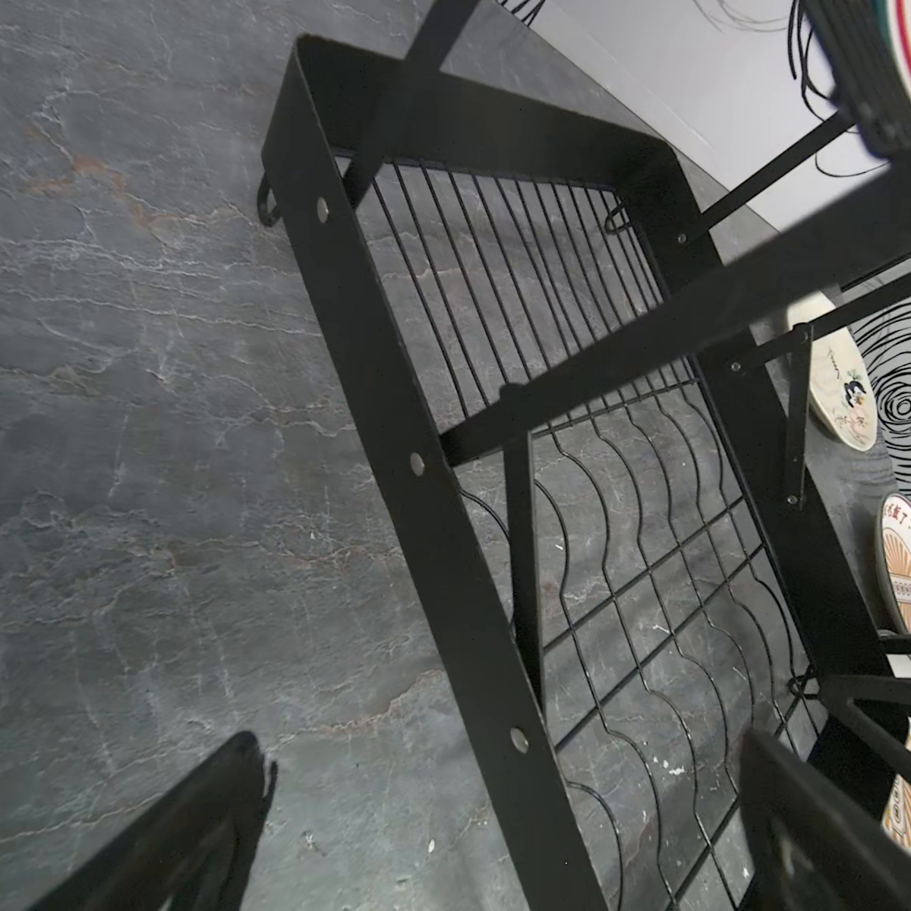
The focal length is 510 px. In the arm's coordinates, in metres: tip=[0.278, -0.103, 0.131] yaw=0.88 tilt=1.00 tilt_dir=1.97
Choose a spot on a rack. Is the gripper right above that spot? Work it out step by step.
Rack: at (633, 476)
Spot straight below the gripper: (299, 720)
Error right in the picture ≈ 0.191 m
Error up in the picture ≈ 0.127 m
Picture right, in the arm's axes = (cos(yaw), sin(yaw)) = (cos(0.88), sin(0.88)) = (0.637, 0.771)
Picture up, in the arm's axes = (-sin(yaw), cos(yaw)) = (-0.771, 0.637)
Move = error right * picture right + error up * picture up = 0.191 * (0.637, 0.771) + 0.127 * (-0.771, 0.637) = (0.024, 0.228) m
New position = tip + move = (0.278, -0.103) + (0.024, 0.228) = (0.302, 0.125) m
Length of the move = sqrt(0.024^2 + 0.228^2) = 0.229 m
Lined up (within 0.02 m)? 0.229 >= 0.02, so no
